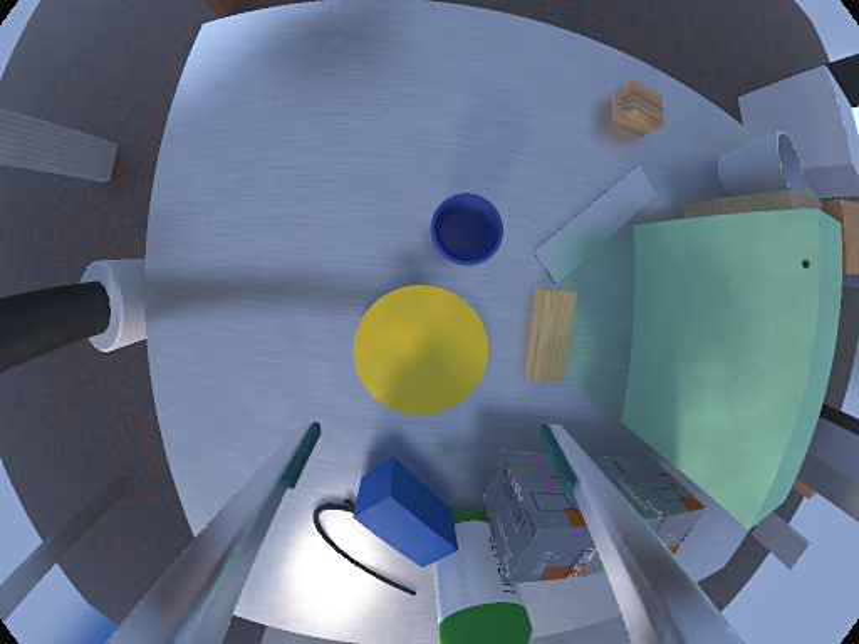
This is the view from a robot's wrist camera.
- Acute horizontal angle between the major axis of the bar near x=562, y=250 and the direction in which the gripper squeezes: 39 degrees
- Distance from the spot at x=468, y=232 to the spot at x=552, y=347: 10.4 cm
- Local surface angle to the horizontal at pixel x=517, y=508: 90 degrees
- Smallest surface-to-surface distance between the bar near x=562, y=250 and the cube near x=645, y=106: 3.2 cm
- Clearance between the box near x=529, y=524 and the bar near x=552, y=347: 6.7 cm
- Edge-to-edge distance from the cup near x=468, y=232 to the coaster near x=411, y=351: 2.4 cm
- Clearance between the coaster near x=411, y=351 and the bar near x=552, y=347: 3.3 cm
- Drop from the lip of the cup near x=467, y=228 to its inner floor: 2.6 cm
